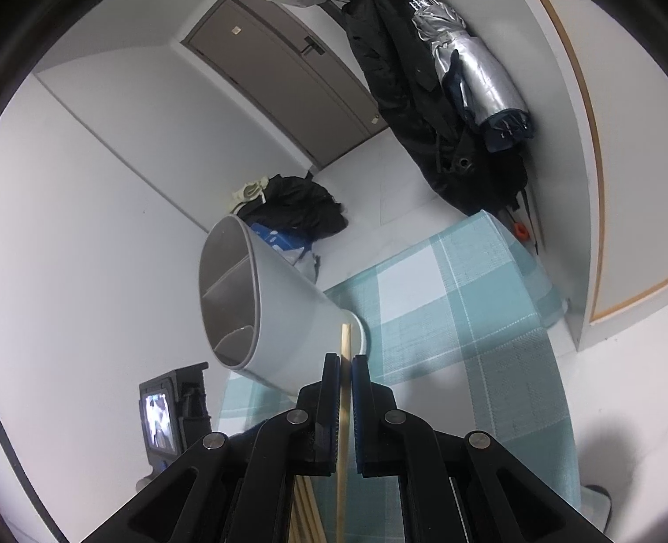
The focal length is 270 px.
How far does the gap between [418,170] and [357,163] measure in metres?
0.79

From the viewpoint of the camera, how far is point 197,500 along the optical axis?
0.04 metres

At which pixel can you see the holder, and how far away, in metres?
(269,313), 0.194 metres

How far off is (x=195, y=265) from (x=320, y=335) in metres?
1.21

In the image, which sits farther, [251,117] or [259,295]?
[251,117]

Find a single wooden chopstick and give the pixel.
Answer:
(344, 384)

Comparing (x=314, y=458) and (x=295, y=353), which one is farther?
(x=295, y=353)

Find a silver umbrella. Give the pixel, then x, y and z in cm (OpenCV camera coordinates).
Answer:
(476, 84), at (15.1, -21.0, 21.5)

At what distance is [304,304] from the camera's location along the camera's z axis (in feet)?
0.72

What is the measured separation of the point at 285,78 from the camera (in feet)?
6.27

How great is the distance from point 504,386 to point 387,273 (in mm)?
192

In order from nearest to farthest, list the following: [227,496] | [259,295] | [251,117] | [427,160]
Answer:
[227,496], [259,295], [427,160], [251,117]

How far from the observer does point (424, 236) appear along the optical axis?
3.178ft

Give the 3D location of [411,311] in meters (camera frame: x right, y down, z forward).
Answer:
(0.076, 0.039, 0.255)

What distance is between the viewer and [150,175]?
1151mm

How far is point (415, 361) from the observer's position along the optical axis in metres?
0.22

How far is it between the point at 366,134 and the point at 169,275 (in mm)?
2007

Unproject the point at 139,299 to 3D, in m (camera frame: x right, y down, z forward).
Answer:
(-0.824, 0.098, 0.929)

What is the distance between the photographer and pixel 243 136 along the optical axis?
1.94 m

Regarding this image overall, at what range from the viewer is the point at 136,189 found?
105.8 centimetres
